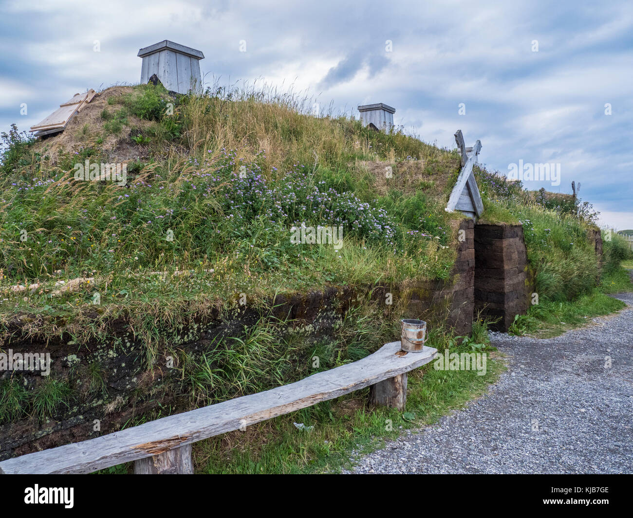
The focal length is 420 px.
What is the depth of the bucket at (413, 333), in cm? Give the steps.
Endpoints: (413, 319), (413, 352)
Actual size ≈ 33.5 cm
Apparent size = 352 − 319 = 33 px
Distance = focal length × actual size / apparent size = 420 × 33.5 / 33 = 426.4 cm
